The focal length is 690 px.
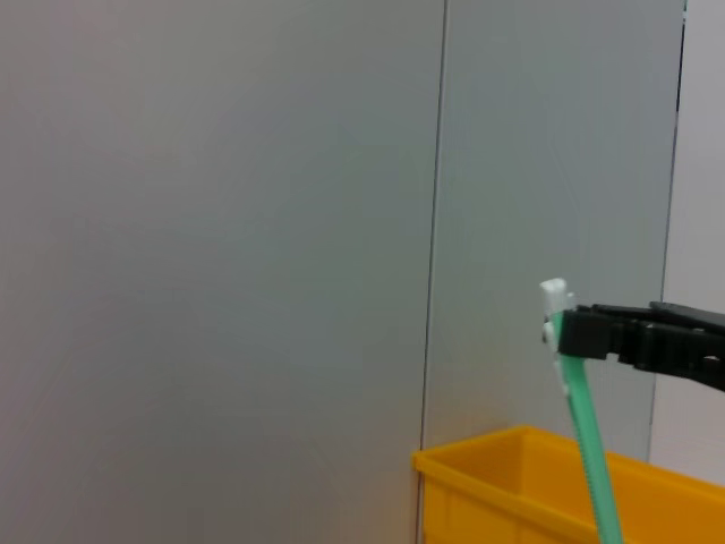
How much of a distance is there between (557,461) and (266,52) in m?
0.395

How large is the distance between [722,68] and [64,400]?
708 millimetres

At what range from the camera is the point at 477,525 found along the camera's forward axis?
0.475 m

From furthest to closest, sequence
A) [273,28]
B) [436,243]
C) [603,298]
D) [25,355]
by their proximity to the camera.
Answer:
[603,298] > [436,243] > [273,28] > [25,355]

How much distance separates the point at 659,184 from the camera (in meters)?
0.743

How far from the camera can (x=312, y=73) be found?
0.416m

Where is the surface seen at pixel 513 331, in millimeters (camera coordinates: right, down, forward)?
(135, 48, 589)

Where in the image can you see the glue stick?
(587, 418)

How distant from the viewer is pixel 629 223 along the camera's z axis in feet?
2.320

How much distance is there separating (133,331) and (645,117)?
0.570m

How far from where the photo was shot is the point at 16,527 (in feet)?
1.083

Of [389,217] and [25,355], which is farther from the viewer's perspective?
[389,217]

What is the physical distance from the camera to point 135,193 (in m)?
0.351

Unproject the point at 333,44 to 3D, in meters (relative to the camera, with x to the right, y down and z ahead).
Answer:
(-0.013, -0.141, 0.425)

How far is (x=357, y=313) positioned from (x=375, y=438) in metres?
0.093

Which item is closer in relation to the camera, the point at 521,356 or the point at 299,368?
the point at 299,368

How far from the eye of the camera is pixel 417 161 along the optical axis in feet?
1.597

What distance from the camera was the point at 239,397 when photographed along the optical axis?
1.329ft
